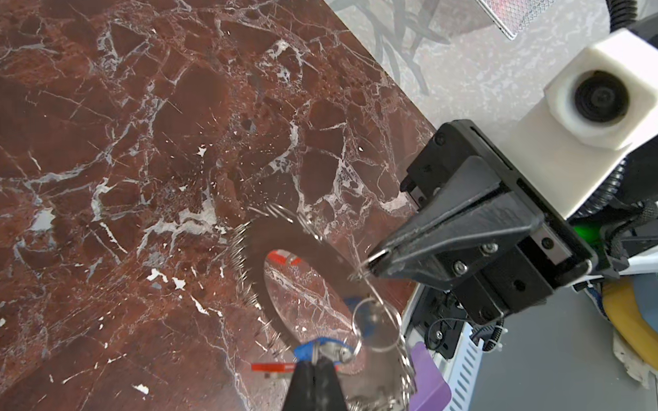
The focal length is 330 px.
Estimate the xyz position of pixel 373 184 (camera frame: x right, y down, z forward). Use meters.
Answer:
(0.066, -0.031, 0.503)

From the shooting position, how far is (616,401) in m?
0.604

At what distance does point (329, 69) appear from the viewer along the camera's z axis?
0.554 meters

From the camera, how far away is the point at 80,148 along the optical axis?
311 millimetres

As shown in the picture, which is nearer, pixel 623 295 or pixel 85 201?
pixel 85 201

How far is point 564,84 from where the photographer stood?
0.138m

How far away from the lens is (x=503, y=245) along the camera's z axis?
17.2 centimetres

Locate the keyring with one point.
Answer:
(293, 244)

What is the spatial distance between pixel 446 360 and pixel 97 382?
386mm

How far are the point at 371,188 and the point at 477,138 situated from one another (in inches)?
11.97

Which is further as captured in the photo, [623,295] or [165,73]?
[623,295]

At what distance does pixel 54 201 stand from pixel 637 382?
0.957 metres

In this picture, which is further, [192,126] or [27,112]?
[192,126]

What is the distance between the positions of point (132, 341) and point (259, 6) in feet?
1.569

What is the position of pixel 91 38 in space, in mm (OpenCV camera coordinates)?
(-269, -177, 356)

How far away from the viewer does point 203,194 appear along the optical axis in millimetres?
359

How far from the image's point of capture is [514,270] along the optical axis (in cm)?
18.7

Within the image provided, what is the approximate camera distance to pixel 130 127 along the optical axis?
0.344 metres
